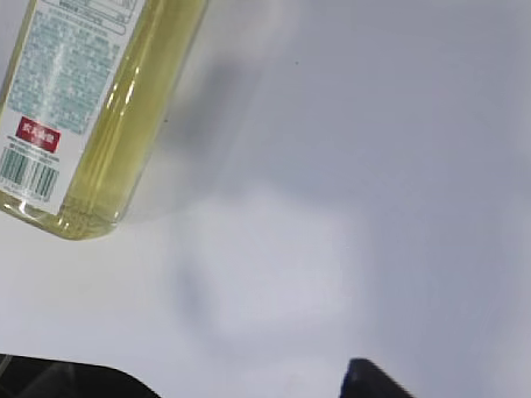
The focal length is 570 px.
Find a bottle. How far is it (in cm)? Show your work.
Pixel: (96, 64)
Edge pixels: (8, 71), (158, 128)
Apparent span = √((158 - 8)² + (128 - 71)²) = 160 px
Real span ≈ 6.9 cm
Depth = focal length · real span / apparent span = 570 · 6.9 / 160 = 24.6 cm
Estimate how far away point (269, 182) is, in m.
0.28
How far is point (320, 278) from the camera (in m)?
0.29
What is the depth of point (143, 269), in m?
0.30
